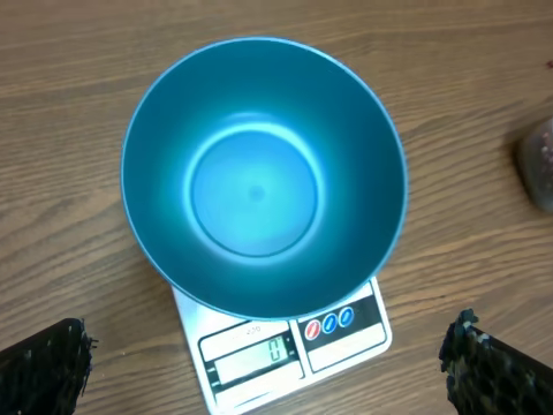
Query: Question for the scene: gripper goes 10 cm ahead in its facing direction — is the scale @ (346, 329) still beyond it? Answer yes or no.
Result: yes
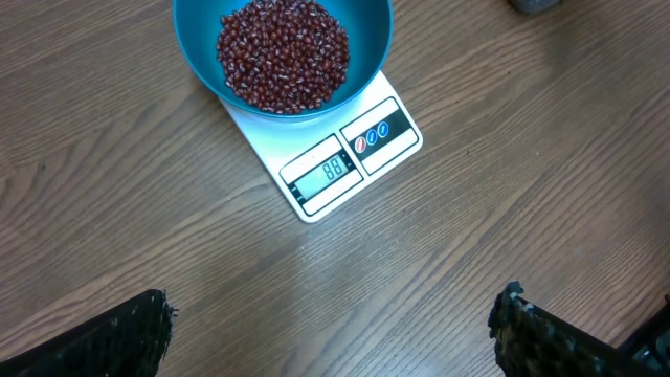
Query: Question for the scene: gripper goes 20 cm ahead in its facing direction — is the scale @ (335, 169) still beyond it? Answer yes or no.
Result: yes
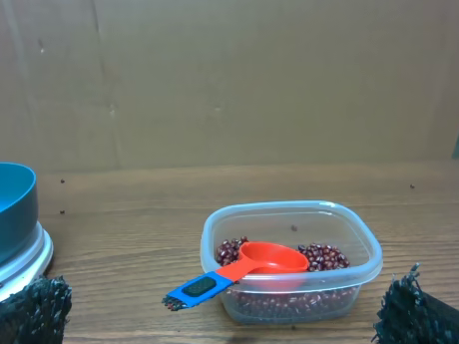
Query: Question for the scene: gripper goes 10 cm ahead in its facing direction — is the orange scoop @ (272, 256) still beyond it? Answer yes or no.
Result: yes
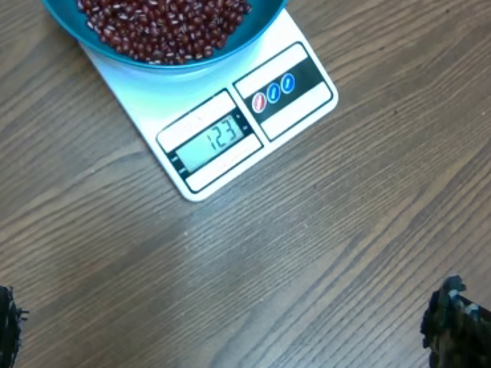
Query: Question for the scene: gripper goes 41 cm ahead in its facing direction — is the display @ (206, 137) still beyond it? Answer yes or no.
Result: no
